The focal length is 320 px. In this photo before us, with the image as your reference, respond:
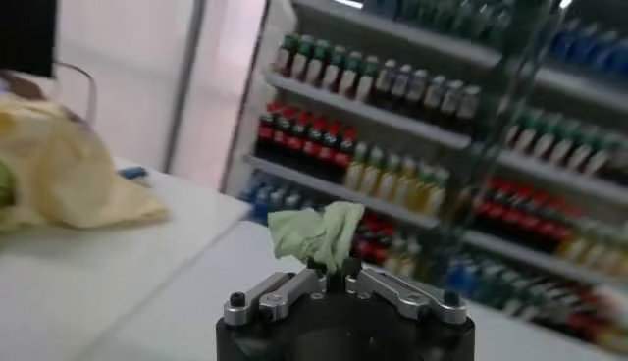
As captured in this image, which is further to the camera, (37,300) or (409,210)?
(409,210)

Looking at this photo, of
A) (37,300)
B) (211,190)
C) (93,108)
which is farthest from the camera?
(93,108)

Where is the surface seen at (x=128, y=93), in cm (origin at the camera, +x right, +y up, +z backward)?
(-114.6, 54.5, -193.7)

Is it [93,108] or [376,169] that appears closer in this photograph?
[376,169]

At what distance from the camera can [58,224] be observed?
0.432m

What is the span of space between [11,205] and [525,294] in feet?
5.497

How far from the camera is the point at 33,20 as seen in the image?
902mm

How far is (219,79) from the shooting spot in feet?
6.376

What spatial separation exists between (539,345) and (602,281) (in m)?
1.141

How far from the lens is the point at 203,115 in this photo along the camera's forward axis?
2.013 m

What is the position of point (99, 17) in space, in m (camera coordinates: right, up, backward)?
(-1.269, 0.970, -1.859)

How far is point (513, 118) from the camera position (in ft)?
3.774

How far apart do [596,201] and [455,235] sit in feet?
2.953

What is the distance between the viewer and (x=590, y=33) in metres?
1.229

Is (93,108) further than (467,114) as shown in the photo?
Yes

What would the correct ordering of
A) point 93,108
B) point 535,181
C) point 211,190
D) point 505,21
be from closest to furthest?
point 211,190, point 505,21, point 535,181, point 93,108

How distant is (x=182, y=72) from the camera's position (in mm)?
1899

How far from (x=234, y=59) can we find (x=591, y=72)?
5.701ft

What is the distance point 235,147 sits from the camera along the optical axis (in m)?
1.294

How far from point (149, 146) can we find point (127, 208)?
5.561 feet

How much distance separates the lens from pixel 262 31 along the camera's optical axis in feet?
3.892

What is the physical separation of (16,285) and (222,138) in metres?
1.766

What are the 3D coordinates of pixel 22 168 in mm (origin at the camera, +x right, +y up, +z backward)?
(-349, 18, -377)
